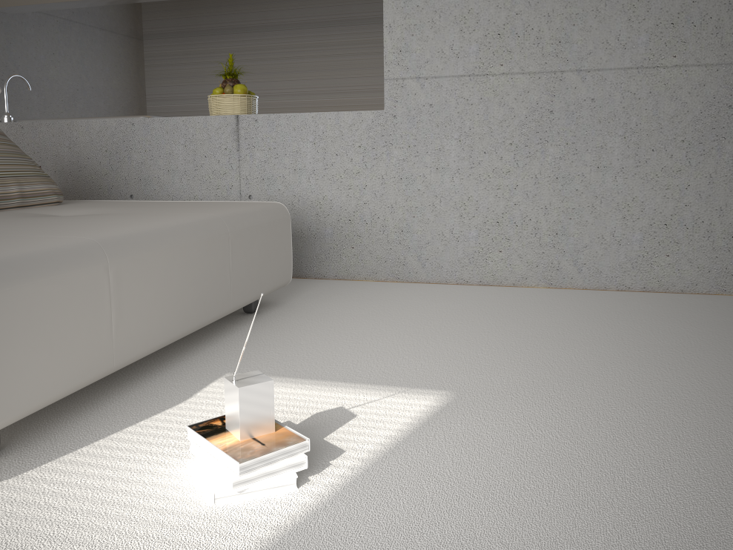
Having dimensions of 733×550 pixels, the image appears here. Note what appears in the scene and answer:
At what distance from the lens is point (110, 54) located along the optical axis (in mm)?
7936

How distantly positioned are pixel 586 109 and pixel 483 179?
0.66 meters

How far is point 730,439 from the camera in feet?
5.77

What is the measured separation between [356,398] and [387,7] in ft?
8.09

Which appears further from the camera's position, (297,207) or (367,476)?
(297,207)

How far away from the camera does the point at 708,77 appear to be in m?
3.27

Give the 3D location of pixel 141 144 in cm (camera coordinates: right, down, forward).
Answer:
(-147, -85, 422)

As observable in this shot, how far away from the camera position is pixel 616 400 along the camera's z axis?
80.0 inches

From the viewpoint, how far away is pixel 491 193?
12.0ft

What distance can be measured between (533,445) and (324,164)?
2.53 m

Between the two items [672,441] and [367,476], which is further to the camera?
[672,441]

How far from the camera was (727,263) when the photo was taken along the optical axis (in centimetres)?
341

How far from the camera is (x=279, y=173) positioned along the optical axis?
13.1ft

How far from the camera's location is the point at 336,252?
3.99m

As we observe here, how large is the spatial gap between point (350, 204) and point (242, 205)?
91 cm

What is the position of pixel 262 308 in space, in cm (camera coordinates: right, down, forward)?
(-52, 17, 329)

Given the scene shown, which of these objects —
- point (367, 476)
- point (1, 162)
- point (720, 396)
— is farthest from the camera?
point (1, 162)

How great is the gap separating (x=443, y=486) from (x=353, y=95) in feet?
22.7

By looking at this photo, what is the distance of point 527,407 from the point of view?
1.99 m

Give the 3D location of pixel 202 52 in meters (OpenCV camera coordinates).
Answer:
(-2.14, -2.90, 8.35)

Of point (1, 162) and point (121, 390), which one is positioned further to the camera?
point (1, 162)

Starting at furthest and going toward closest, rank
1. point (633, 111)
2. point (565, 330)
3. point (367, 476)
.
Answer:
point (633, 111) > point (565, 330) > point (367, 476)

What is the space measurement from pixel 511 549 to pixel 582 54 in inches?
112
